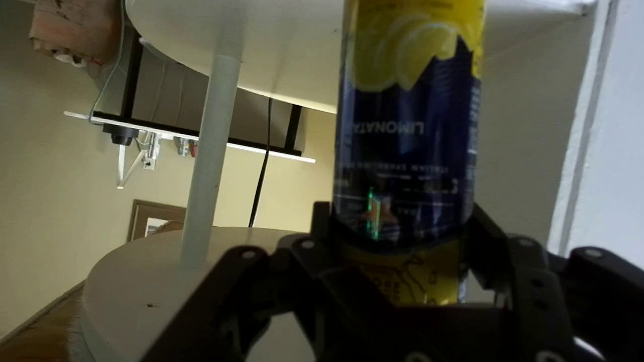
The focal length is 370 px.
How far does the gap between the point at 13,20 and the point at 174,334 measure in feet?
9.297

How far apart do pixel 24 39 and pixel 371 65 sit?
2769 mm

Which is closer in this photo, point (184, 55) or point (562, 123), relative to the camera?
point (562, 123)

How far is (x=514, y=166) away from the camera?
0.217m

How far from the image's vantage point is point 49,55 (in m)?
2.071

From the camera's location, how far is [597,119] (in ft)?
0.588

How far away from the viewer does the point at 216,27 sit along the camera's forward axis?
0.321m

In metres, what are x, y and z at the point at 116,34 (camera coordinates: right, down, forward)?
(-1.193, -0.852, 2.121)

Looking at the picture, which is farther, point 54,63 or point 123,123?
point 54,63

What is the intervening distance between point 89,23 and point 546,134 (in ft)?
8.189

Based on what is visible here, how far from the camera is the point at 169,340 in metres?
0.082

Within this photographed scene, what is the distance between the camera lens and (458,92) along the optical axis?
0.131 metres

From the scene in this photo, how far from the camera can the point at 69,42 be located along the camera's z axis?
2.036m

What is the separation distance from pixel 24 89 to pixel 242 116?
1.262 m

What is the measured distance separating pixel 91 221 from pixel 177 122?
0.866 metres

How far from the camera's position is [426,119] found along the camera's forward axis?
131 millimetres

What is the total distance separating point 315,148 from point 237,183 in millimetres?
567

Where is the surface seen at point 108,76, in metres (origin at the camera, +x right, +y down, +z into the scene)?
(-1.293, -0.634, 2.207)

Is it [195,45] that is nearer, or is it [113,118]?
[195,45]

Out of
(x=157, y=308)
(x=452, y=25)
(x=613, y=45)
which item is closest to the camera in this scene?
(x=452, y=25)

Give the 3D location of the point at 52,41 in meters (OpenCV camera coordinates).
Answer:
(-1.482, -0.768, 2.008)

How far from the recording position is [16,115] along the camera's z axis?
7.158 feet

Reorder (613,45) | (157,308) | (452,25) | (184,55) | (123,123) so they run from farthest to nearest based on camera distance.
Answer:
(123,123), (184,55), (157,308), (613,45), (452,25)
